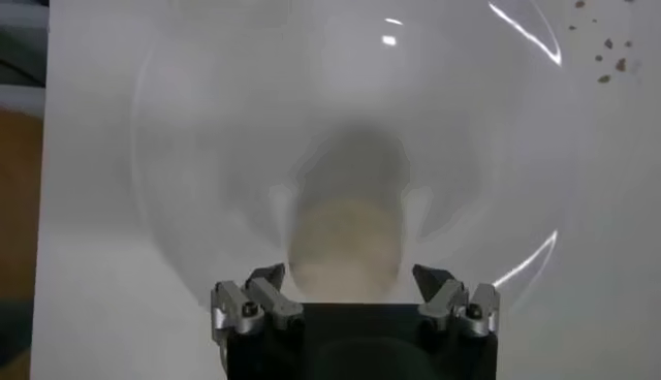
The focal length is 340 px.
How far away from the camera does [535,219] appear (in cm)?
27.3

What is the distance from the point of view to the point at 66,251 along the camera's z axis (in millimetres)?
243

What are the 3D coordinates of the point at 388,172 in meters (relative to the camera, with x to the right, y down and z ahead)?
(0.042, -0.016, 0.263)

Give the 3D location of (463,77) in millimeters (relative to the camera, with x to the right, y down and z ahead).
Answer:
(100, -90, 264)

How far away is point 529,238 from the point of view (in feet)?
0.90

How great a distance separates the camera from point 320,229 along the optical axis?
259 mm

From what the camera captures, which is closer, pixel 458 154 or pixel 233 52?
pixel 233 52

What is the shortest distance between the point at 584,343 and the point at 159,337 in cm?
33.8

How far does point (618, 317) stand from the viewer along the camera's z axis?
28.6 centimetres

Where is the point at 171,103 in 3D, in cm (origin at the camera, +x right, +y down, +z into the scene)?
(-11.2, -6.2, 23.5)

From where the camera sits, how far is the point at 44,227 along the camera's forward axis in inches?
9.52

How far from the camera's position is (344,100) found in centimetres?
25.9

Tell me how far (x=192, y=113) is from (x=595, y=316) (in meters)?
0.36

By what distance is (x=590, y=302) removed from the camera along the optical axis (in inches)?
11.15

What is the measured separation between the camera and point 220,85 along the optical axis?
0.25m

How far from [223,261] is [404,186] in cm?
14.8

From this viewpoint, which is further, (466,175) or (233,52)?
(466,175)

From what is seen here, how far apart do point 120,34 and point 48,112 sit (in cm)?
7.5

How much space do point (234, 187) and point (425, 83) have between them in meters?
0.16

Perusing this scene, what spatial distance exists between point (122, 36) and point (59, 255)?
0.16 meters
